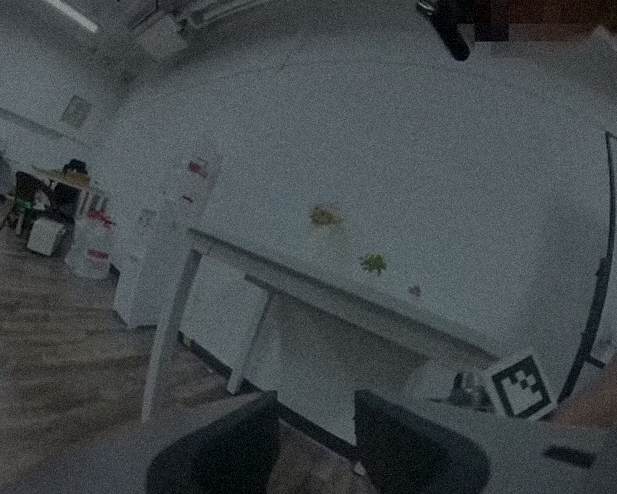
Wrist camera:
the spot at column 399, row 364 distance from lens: 82.0 cm.
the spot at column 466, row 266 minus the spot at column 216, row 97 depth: -104.4 cm.
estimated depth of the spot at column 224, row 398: 94.2 cm.
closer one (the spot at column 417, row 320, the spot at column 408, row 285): The spot at column 417, row 320.
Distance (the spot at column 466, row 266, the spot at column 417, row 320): 70.3 cm.
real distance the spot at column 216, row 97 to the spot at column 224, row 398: 241.5 cm.
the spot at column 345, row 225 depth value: 108.3 cm.
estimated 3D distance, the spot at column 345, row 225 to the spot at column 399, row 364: 68.2 cm.
